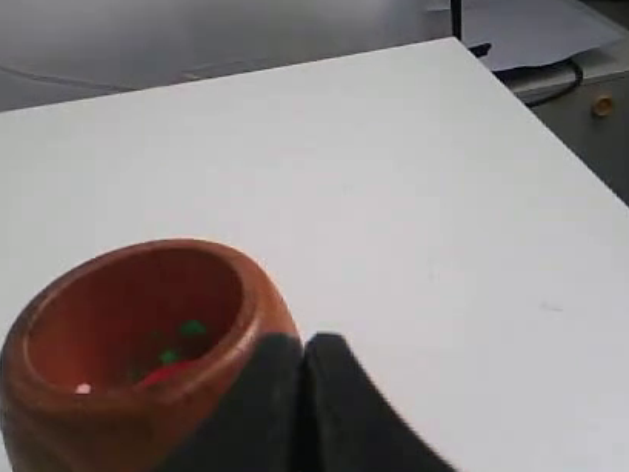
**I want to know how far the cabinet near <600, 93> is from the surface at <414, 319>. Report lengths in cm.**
69.8 cm

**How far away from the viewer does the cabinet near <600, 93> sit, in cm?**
98.4 cm

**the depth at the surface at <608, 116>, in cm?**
100.6 cm

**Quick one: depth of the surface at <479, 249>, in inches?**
17.6 in

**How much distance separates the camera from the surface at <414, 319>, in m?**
0.403 m

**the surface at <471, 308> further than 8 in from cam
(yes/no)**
yes

